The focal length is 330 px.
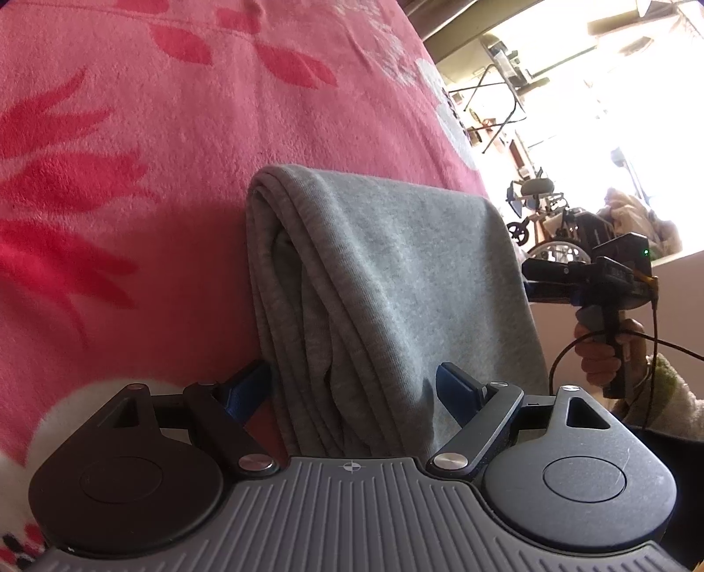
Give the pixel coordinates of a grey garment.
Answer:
[378,281]

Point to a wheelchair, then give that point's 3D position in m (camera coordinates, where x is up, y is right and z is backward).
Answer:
(541, 206), at (0.504, 1.145, -1.742)

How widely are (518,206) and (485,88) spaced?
2.868 feet

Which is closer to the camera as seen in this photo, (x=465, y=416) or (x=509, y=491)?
(x=509, y=491)

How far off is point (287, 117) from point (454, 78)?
2.172m

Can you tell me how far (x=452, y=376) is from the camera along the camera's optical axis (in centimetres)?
11.9

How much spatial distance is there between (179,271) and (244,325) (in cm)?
3.6

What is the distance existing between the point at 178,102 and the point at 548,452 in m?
0.204

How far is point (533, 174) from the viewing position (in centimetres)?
250.3

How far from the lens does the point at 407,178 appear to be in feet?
0.835

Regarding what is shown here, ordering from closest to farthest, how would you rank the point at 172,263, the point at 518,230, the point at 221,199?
the point at 172,263 < the point at 221,199 < the point at 518,230

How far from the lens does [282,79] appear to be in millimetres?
188

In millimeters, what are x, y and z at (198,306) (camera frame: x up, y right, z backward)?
(-7, -64, -124)

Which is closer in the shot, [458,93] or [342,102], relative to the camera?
[342,102]

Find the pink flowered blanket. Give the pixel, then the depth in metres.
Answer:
[131, 131], 0.114 metres

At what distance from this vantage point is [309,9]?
237mm

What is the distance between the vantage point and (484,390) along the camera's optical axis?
9.9cm

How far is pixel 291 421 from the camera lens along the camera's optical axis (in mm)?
120

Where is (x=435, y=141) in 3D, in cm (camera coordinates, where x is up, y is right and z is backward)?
(15.5, 8.6, -31.5)

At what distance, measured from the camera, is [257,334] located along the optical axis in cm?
13.8
